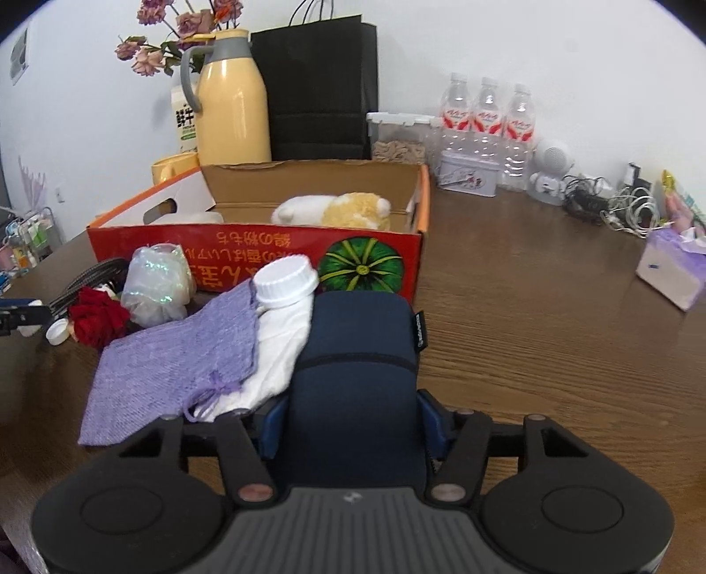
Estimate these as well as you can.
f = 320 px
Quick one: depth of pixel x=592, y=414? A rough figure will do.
Approx. 17 cm
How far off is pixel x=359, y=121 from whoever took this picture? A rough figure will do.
Approx. 52 cm
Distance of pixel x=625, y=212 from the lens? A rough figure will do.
Approx. 46 cm
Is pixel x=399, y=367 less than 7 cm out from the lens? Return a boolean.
False
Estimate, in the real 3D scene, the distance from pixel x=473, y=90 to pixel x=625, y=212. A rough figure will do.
Approx. 38 cm
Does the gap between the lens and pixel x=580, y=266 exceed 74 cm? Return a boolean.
False
